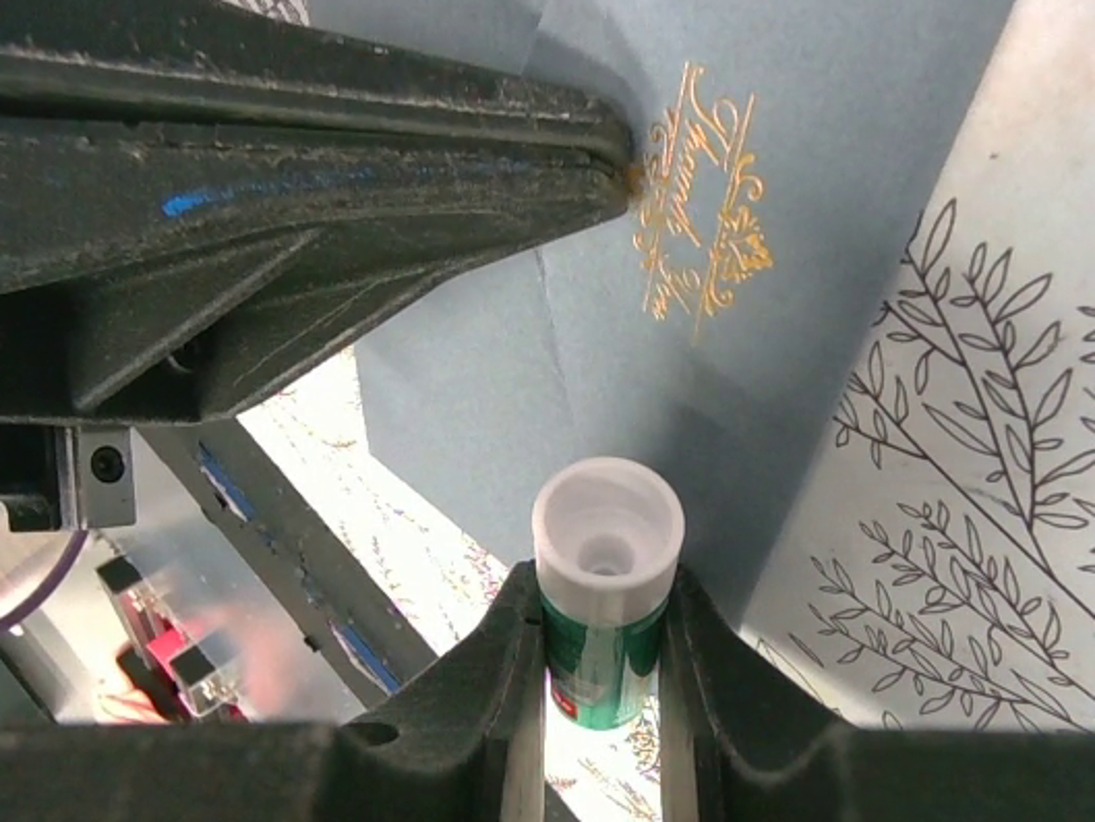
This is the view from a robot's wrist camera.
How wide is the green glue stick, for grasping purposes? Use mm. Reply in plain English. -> 17 mm wide.
